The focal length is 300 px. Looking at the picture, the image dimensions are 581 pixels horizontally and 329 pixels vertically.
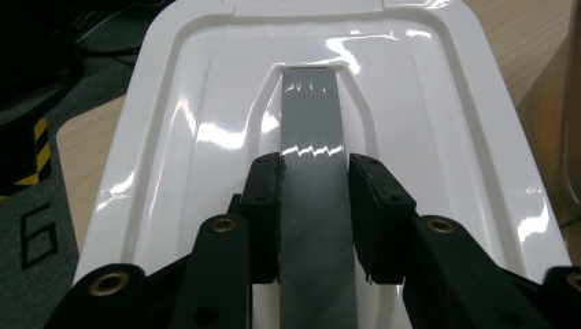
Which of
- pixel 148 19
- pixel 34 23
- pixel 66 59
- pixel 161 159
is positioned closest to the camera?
pixel 161 159

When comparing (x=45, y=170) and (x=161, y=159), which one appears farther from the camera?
(x=45, y=170)

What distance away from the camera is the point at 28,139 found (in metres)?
1.22

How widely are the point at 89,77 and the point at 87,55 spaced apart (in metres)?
0.18

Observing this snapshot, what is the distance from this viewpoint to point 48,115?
128.5cm

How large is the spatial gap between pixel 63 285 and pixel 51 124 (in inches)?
28.41

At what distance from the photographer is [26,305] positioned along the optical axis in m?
0.90

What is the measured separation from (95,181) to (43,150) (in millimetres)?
1166

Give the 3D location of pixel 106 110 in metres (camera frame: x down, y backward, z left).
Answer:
(-0.070, -0.381, 0.238)

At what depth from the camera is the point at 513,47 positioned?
0.38 m

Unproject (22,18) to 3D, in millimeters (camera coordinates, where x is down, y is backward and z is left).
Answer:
(-587, -1189, 1075)

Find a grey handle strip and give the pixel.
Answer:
(315, 199)

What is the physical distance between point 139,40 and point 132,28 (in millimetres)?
132

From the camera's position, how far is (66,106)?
4.292 ft

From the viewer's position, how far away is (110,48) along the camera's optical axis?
1509 millimetres

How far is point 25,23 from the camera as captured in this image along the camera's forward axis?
1205 mm

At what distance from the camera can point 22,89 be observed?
1348 millimetres

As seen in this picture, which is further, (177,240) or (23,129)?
(23,129)
